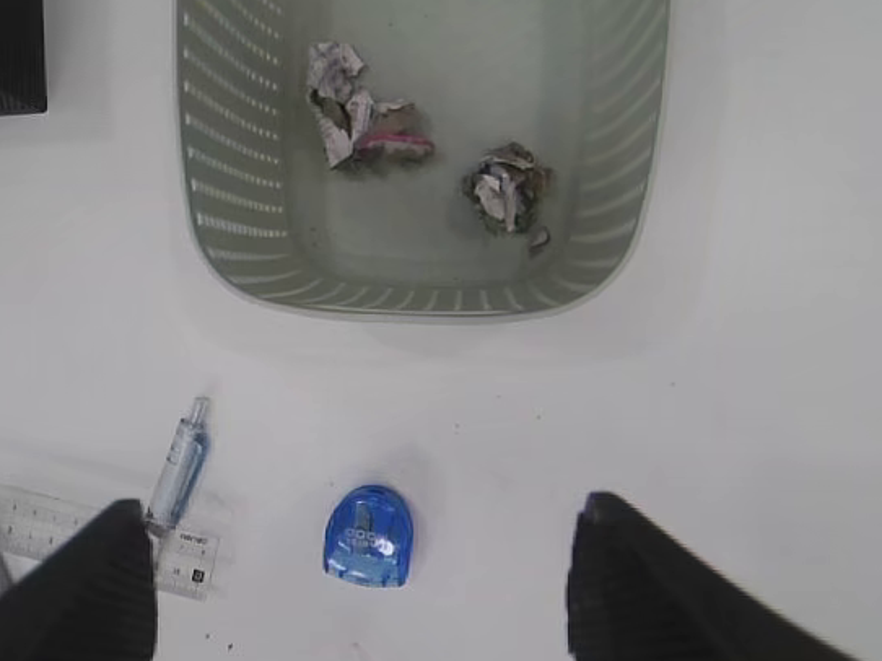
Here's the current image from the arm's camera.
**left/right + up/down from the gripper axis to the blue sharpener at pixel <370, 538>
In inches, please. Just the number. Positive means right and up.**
[0.3, -5.3]

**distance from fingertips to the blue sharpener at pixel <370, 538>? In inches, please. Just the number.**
8.5

